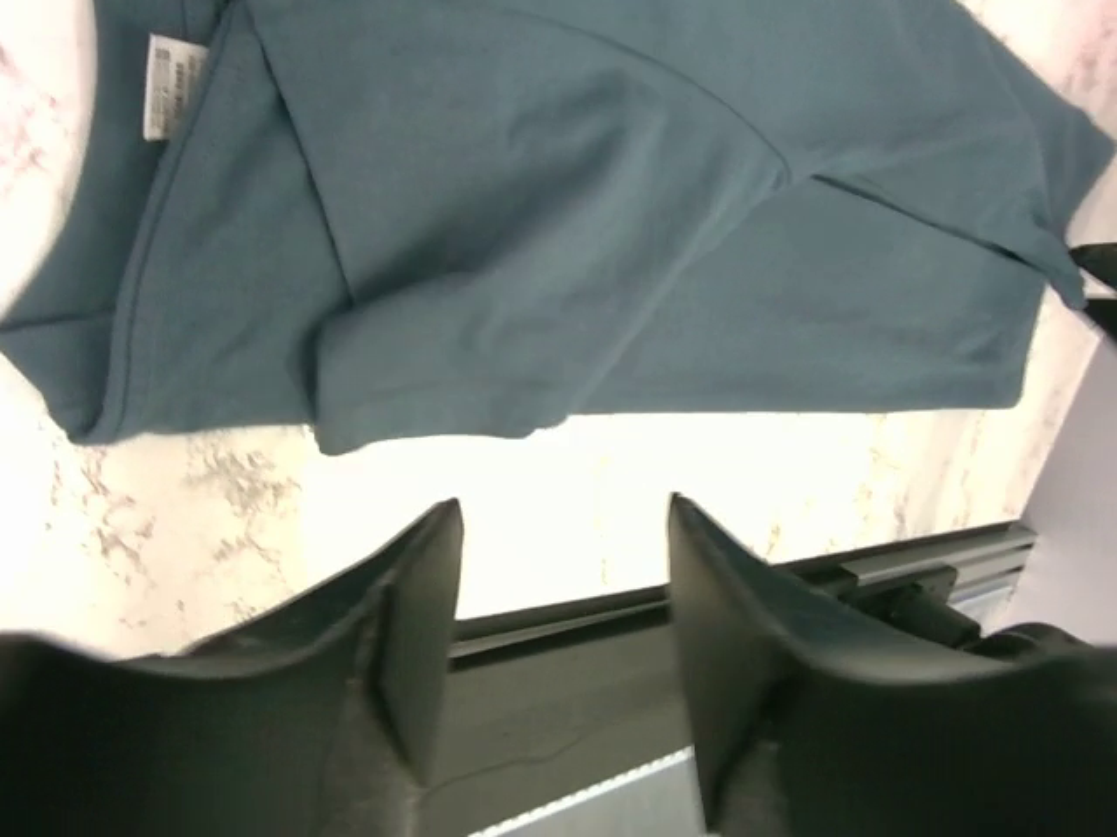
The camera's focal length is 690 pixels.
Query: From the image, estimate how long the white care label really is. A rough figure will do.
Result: 3 cm
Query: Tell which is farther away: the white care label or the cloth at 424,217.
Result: the cloth
